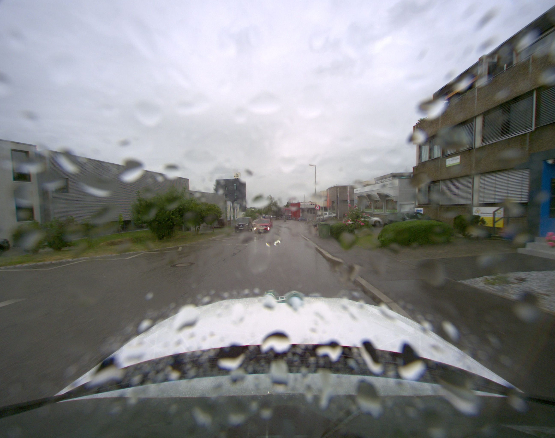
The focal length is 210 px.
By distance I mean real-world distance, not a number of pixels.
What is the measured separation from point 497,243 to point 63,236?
1930cm

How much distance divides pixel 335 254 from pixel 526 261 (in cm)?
504

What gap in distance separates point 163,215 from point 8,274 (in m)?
6.98

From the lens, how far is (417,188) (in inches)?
661

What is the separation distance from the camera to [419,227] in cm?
894

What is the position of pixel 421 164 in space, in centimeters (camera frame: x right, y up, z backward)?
(1079, 405, -1600)

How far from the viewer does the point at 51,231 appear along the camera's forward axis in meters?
9.45

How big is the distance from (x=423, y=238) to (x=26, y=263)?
52.0 feet

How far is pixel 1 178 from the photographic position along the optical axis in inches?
665

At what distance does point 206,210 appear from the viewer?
20083 mm

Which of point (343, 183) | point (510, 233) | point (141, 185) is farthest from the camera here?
point (343, 183)

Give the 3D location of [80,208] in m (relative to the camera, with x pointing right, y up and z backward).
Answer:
(-20.27, 0.96, -20.99)

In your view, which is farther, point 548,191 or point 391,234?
point 391,234

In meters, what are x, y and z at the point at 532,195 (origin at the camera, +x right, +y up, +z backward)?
(7.81, 0.69, -6.47)

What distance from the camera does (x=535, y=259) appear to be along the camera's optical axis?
564 cm

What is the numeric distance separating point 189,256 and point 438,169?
16584 mm

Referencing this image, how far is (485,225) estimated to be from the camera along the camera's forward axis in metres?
11.1

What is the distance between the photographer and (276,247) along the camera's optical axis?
35.5ft

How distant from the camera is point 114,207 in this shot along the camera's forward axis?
24541 mm

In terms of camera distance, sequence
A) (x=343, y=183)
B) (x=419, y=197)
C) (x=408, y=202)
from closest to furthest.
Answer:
(x=419, y=197), (x=408, y=202), (x=343, y=183)

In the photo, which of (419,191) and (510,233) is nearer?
(510,233)

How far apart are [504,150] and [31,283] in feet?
61.1

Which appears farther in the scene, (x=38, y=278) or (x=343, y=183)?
(x=343, y=183)
